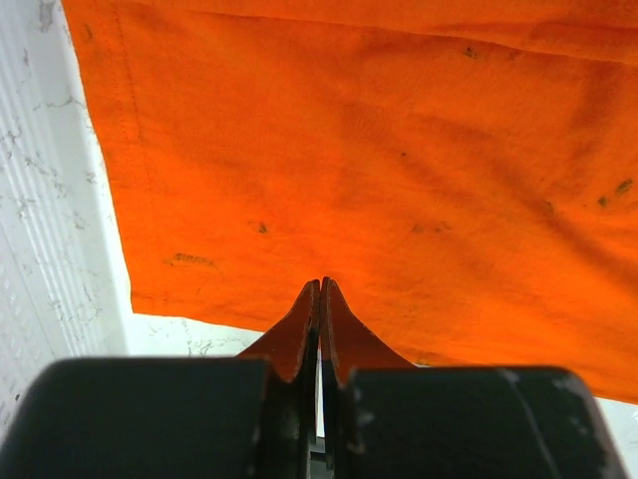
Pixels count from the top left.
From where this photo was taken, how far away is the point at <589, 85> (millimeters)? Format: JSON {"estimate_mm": 143}
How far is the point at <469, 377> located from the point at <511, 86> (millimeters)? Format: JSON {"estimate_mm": 147}
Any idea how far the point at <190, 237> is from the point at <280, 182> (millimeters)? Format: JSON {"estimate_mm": 61}
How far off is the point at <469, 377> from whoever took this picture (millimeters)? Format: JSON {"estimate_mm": 33}
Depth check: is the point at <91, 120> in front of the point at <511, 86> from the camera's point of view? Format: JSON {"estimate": false}
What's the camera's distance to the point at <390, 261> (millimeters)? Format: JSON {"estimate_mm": 204}
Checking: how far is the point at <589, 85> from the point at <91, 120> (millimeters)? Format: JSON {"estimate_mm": 205}
